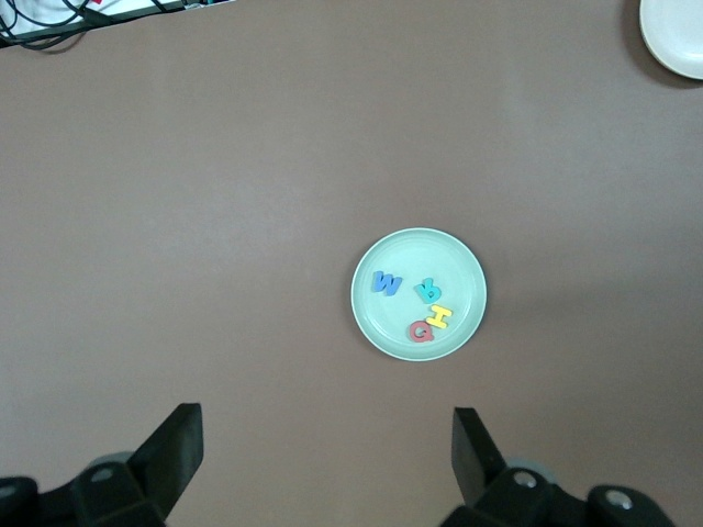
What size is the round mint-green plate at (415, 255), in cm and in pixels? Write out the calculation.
Actual size ≈ 19.8 cm
Opposite edges: (352, 294), (486, 294)
Size in the image = 486 − 352 = 134 px
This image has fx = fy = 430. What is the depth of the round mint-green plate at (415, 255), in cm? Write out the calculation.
Depth = focal length × actual size ÷ size in the image = 430 × 19.8 ÷ 134 = 63.5 cm
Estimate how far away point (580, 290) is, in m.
0.641
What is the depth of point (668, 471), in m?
0.656
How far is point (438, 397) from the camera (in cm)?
66.7
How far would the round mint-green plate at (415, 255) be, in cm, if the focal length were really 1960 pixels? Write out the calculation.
Depth = focal length × actual size ÷ size in the image = 1960 × 19.8 ÷ 134 = 289.6 cm
